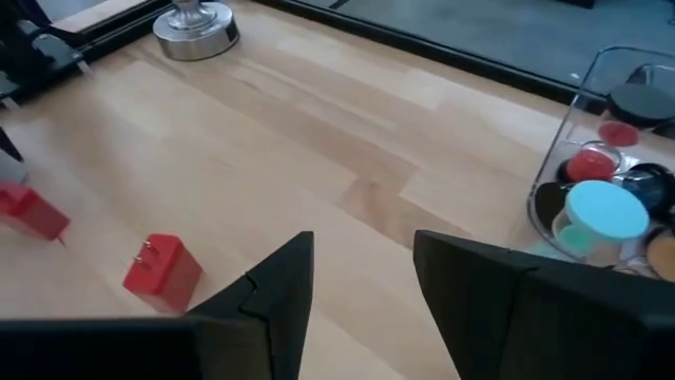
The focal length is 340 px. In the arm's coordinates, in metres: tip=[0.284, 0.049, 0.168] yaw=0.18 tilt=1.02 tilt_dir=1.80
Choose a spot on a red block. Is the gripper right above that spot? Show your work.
Red block: at (165, 272)
Going straight down, the gripper lands at: (369, 367)
Error right in the picture ≈ -0.150 m
Error up in the picture ≈ 0.056 m
Picture right, in the arm's axes = (cos(yaw), sin(yaw)) = (cos(0.18), sin(0.18)) = (0.984, 0.179)
Picture up, in the arm's axes = (-sin(yaw), cos(yaw)) = (-0.179, 0.984)
Move = error right × picture right + error up × picture up = -0.150 × (0.984, 0.179) + 0.056 × (-0.179, 0.984) = (-0.158, 0.028) m
New position = tip + move = (0.284, 0.049) + (-0.158, 0.028) = (0.126, 0.077) m
Length of the move = √((-0.158)² + 0.028²) = 0.160 m
Lined up (within 0.02 m)? 0.160 ≥ 0.02, so no
